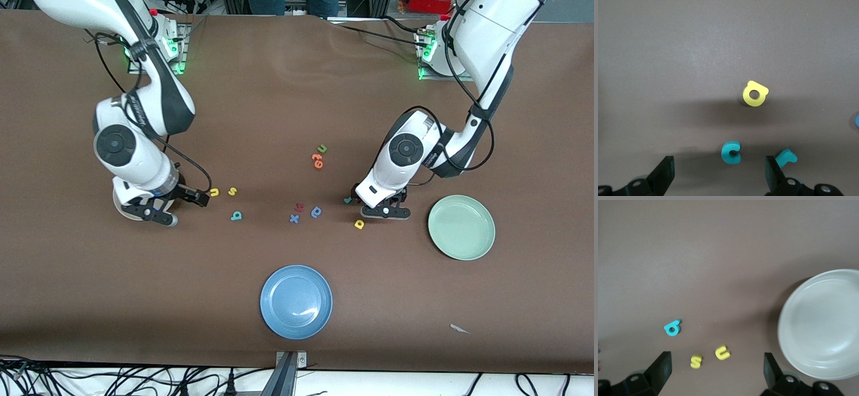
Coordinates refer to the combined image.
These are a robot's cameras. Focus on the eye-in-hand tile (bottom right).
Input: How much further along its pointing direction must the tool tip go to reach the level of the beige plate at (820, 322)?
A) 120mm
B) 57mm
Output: A)
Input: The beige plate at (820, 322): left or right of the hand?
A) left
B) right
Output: B)
